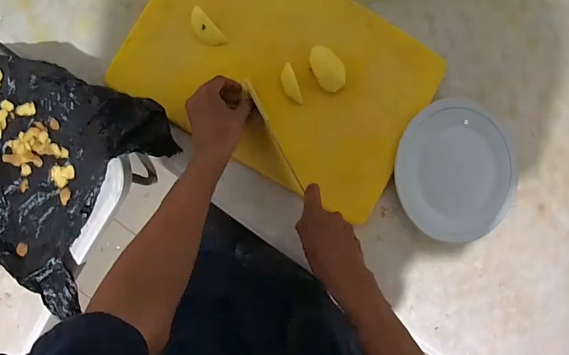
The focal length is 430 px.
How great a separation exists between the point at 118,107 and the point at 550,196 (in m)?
0.749

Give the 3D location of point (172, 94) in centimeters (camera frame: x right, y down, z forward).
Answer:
(-15.8, -12.1, 58.6)

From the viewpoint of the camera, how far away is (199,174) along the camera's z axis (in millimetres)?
461

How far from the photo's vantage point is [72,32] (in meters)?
0.589

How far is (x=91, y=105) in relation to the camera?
21.87 inches

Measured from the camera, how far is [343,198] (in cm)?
63.4

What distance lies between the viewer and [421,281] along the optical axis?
0.662 m

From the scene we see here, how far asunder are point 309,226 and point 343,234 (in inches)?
1.89

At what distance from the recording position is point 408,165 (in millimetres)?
627

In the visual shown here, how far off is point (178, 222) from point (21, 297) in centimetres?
43.5

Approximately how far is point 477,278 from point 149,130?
22.98 inches

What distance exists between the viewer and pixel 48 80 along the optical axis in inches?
22.04

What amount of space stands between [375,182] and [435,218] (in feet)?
0.382

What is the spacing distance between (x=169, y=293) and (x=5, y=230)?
426 mm

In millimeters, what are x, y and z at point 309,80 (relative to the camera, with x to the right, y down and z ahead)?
(36, -140, 607)

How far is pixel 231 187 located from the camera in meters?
0.670

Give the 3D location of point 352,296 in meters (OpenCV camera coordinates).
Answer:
(0.082, 0.142, 0.493)

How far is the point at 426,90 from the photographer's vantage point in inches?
25.00
